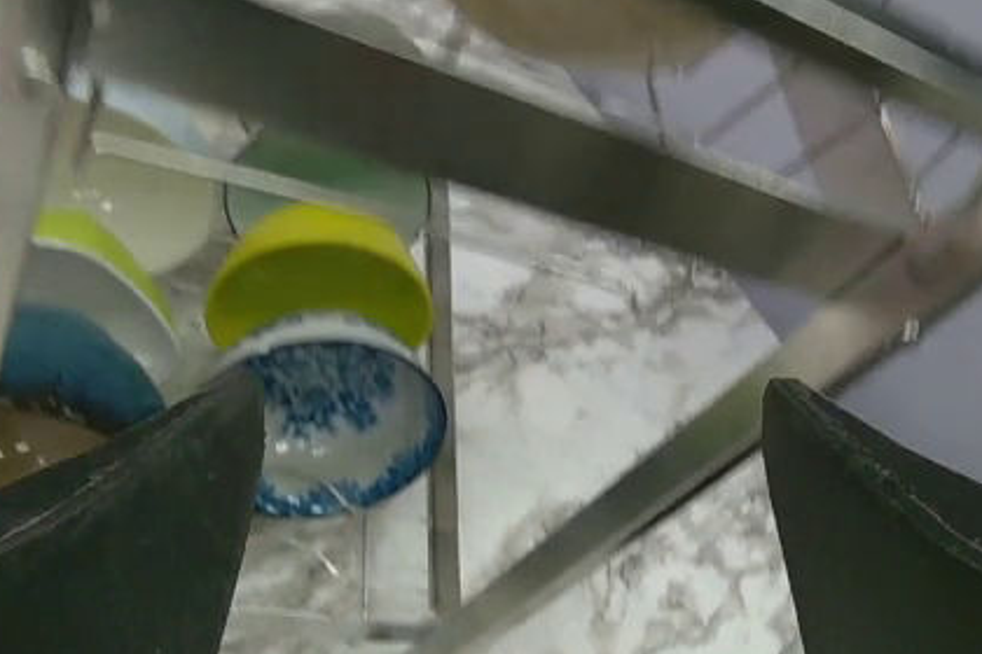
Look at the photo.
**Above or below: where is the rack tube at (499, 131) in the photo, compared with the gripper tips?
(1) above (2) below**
(1)

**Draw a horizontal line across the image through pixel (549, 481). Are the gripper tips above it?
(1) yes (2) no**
(1)

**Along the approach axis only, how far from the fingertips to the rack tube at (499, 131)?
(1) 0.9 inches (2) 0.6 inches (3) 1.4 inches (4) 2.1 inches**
(4)

